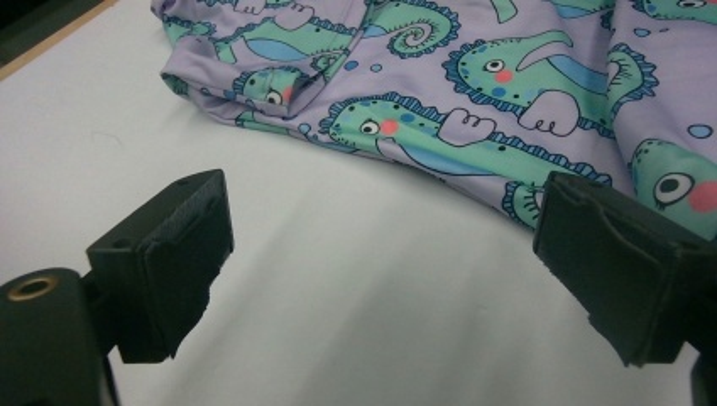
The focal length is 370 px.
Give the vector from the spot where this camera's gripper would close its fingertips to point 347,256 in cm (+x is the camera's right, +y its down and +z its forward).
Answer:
(-1.4, 1.8, 2.7)

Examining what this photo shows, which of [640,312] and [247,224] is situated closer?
[640,312]

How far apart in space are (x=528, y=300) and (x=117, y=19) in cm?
39.6

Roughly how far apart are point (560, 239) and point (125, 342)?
9.4 centimetres

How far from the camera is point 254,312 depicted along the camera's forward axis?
0.439ft

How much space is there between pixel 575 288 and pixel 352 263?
0.245ft

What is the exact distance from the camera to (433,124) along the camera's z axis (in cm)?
16.5

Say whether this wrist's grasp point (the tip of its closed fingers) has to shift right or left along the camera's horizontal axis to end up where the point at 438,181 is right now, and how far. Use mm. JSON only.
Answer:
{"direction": "right", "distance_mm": 23}

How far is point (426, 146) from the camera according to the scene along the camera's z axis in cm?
15.5

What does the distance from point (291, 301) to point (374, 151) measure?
2.77 inches

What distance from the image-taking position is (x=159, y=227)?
0.225 feet

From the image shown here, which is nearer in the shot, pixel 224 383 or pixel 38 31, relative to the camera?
pixel 224 383

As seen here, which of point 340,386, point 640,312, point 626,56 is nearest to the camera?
point 640,312

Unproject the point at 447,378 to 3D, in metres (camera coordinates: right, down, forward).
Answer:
(0.026, 0.052, 0.108)

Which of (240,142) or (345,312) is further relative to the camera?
(240,142)

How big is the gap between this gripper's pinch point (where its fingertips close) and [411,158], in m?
0.04

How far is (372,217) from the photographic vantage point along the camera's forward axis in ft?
0.48

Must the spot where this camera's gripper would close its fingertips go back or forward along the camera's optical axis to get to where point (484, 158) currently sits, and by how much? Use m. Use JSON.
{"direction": "forward", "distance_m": 0.034}

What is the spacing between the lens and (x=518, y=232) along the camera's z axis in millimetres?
129

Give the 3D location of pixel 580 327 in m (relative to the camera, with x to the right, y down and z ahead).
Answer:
(0.066, 0.037, 0.108)

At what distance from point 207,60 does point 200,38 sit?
45 millimetres

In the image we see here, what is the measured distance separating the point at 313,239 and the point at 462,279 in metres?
0.06

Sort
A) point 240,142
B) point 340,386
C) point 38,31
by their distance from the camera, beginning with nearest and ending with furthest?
1. point 340,386
2. point 240,142
3. point 38,31

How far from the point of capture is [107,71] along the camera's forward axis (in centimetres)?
27.2

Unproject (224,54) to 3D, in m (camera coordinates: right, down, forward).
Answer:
(-0.086, -0.095, 0.233)

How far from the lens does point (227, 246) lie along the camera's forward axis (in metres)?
0.10

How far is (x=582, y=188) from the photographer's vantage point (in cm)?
8.2
